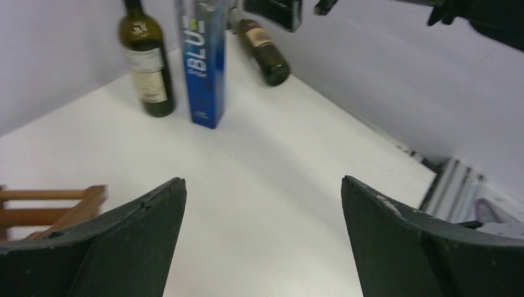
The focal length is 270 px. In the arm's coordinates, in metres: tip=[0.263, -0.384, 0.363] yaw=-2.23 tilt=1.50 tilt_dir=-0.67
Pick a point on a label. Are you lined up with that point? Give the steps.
Label: pixel (144, 61)
Going straight down, the gripper lands at: (234, 284)
Offset right in the image ≈ -0.183 m
Offset up in the image ≈ 0.318 m
Image right, in the arm's axes = (cos(yaw), sin(yaw)) = (cos(-2.23), sin(-2.23)) = (-0.612, -0.790)
Image up, in the arm's axes = (-sin(yaw), cos(yaw)) = (0.790, -0.612)
Move = offset right × image right + offset up × image up = -0.183 × (-0.612, -0.790) + 0.318 × (0.790, -0.612) = (0.363, -0.050) m
Target = tip + move = (0.263, -0.384) + (0.363, -0.050) = (0.626, -0.434) m
Length of the move = √(0.363² + (-0.050)²) = 0.366 m
Lined up (within 0.02 m)? 0.366 ≥ 0.02, so no
